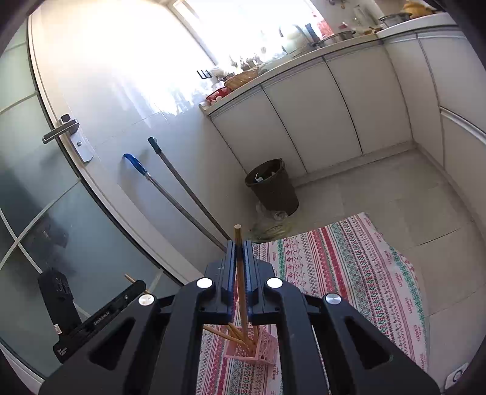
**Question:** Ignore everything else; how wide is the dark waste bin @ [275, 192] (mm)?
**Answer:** About 209mm.

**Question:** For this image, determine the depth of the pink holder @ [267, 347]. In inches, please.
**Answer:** 11.5in from the camera.

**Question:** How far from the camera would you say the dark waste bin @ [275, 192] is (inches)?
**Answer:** About 40.0in from the camera.

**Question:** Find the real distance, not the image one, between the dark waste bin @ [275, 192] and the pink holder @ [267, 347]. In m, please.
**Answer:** Somewhere around 0.813m.

